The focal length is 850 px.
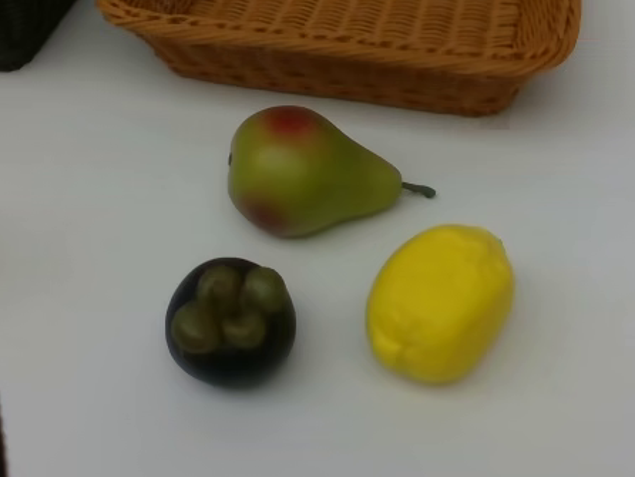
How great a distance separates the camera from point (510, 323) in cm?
44.2

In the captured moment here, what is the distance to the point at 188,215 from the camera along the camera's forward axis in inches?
19.74

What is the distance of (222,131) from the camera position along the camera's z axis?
1.802 feet

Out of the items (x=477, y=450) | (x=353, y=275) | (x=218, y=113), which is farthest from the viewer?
(x=218, y=113)

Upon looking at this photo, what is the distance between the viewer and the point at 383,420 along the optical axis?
409 mm

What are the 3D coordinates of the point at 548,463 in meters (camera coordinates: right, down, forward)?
(0.103, 0.100, 0.392)

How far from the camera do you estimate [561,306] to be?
0.448 metres

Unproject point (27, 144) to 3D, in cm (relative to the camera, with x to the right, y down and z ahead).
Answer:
(-18.6, -6.0, 54.8)

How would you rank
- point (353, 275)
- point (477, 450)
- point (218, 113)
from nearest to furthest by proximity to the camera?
point (477, 450), point (353, 275), point (218, 113)

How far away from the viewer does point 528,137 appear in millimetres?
535

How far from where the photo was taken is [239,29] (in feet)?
1.669

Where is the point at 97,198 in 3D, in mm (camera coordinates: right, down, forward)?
(-132, -24, 514)

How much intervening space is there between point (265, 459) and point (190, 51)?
269 mm

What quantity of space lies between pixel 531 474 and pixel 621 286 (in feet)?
0.399

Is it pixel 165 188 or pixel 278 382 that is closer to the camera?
pixel 278 382

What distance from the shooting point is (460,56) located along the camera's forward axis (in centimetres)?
48.8

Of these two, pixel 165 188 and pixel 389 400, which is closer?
pixel 389 400

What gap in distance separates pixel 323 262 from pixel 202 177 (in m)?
0.102

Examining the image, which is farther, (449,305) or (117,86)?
(117,86)

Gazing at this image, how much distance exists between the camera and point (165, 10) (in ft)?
1.946

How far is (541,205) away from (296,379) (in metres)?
0.179

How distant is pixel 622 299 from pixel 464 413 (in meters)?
0.109

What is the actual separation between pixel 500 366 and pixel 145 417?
0.174m
